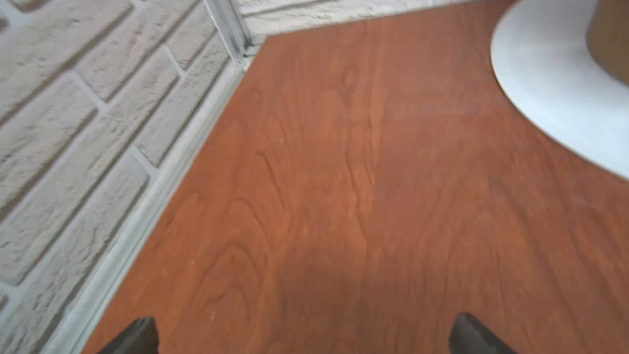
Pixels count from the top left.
1. How far does the arm still need to advance before the fingertips are even with the spool seen at column 614, row 135? A rough figure will do.
around 12 cm
2. Is the spool seen at column 614, row 135 right of the gripper or left of it?
right
